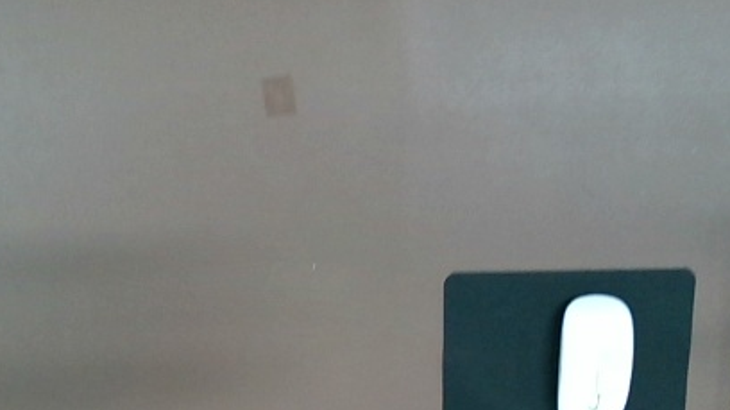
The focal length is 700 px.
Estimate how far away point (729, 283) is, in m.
0.56
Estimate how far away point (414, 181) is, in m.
0.55
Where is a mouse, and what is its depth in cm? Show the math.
Position in the image: (594, 362)
Edges: (558, 359), (632, 363)
Size in the image = sqrt((632 - 558)^2 + (363 - 359)^2) = 74 px
Real size: about 6.0 cm
Distance = focal length * real size / size in the image = 700 * 6.0 / 74 = 56.8 cm
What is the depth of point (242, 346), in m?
0.57
